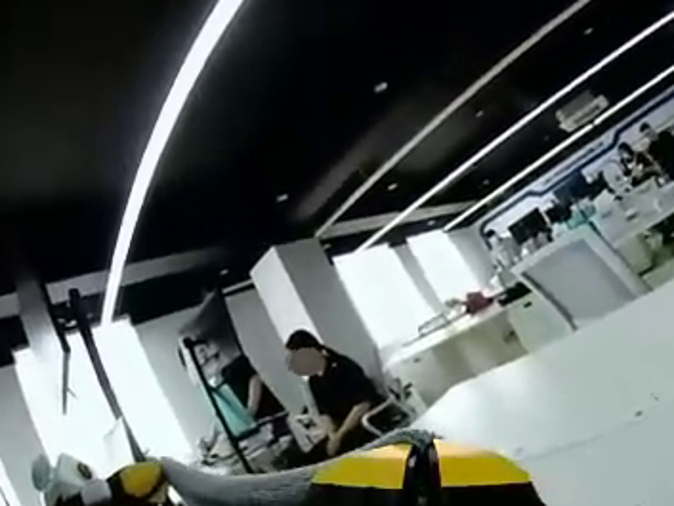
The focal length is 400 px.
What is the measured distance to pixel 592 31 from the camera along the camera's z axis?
324.4 cm

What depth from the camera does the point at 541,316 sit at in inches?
97.63

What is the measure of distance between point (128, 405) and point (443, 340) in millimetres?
3429

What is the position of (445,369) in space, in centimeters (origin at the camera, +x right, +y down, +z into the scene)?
(90.5, 99.5, 324.3)

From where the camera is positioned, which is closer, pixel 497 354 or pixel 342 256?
pixel 497 354

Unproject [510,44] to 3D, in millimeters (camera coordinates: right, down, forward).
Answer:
(1542, -1983, 3167)

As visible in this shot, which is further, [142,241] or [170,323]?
[170,323]

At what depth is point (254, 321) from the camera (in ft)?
16.790

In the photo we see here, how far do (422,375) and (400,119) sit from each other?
2398 mm

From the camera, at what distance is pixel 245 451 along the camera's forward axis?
2.126 metres

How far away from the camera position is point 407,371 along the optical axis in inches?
135.70

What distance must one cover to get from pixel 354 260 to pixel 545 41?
351.4cm

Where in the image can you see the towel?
(245,491)

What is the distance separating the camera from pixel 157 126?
2036 millimetres

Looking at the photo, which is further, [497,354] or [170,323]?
[170,323]

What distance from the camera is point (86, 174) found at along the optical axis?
2.527m

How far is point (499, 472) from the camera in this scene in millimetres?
77

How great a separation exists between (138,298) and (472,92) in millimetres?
4443
